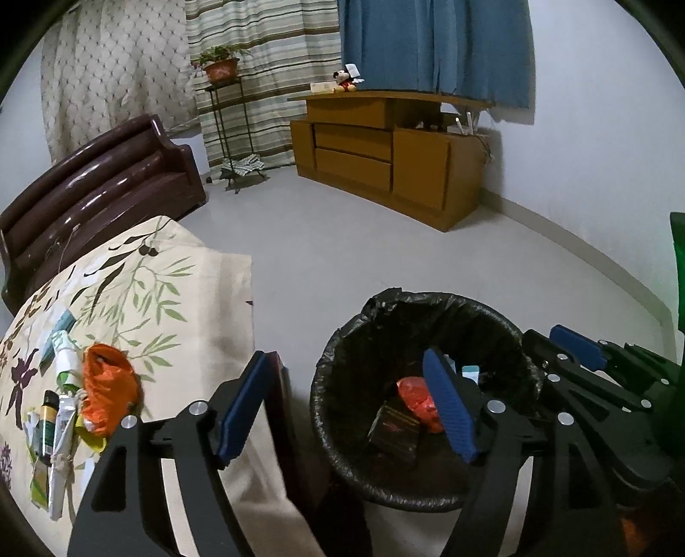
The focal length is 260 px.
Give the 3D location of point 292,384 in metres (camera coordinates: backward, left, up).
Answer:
(-0.764, 0.167, -0.296)

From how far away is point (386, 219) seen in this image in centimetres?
141.6

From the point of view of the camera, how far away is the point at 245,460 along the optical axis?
11.9 cm

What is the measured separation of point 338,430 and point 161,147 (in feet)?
8.32

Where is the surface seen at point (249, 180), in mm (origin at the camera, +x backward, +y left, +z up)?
(-2076, 859, 950)

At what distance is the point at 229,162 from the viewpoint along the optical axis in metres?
1.92

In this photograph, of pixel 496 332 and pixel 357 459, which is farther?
pixel 496 332

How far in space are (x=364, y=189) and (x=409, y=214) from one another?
347 millimetres

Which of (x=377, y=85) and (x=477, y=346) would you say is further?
(x=377, y=85)

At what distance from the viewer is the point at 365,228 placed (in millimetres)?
1362

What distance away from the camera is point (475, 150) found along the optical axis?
3.578ft

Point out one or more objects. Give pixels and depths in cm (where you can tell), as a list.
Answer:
- wooden cabinet (394, 154): 122.3 cm
- plant stand (222, 128): 177.8 cm
- dark cigarette box (394, 432): 26.3 cm
- orange bag (109, 396)
- floral tablecloth (193, 342): 15.7 cm
- black liner (342, 338): 29.5 cm

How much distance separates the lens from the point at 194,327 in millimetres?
167

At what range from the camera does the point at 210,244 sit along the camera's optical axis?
4.570 ft

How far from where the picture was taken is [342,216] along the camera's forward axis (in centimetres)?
146.9

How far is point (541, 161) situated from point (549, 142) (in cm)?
13.2

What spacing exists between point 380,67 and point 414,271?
1.52m

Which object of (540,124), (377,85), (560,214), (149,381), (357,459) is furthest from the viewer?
(377,85)
